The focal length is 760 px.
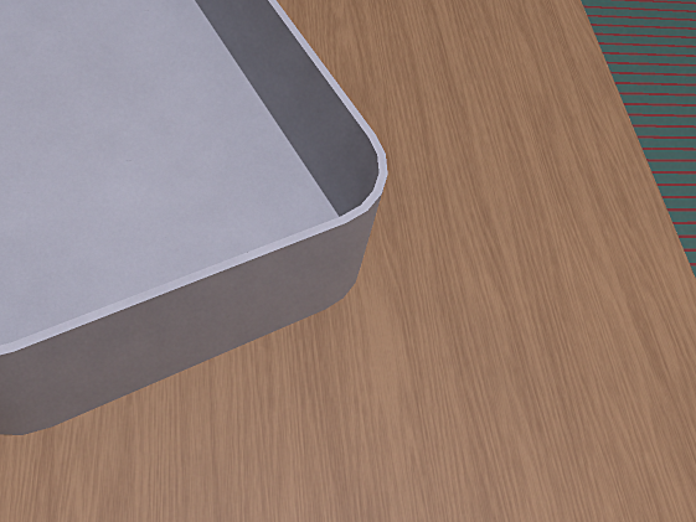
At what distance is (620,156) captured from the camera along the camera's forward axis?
44.6cm

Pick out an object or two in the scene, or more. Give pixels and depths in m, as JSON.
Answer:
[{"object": "bin", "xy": [129, 185], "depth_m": 0.380}]

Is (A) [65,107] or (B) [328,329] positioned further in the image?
(A) [65,107]

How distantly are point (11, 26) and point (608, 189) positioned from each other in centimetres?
35.1

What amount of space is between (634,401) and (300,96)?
21.8 centimetres

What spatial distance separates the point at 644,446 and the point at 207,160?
255 millimetres

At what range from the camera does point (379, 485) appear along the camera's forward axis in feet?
1.04

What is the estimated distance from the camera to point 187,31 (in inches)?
17.62

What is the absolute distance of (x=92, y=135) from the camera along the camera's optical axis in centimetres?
39.4

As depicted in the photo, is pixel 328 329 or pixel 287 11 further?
pixel 287 11

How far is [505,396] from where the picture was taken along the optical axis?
35.0 cm

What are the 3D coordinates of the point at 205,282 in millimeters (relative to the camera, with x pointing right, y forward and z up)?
(-53, 282, -8)

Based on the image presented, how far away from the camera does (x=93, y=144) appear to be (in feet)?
1.28

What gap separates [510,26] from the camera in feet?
1.63

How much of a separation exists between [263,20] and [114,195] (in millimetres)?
116

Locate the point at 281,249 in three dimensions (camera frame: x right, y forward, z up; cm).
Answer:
(-2.6, 29.3, 0.4)

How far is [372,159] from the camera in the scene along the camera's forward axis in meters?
0.33

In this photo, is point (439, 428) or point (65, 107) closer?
point (439, 428)
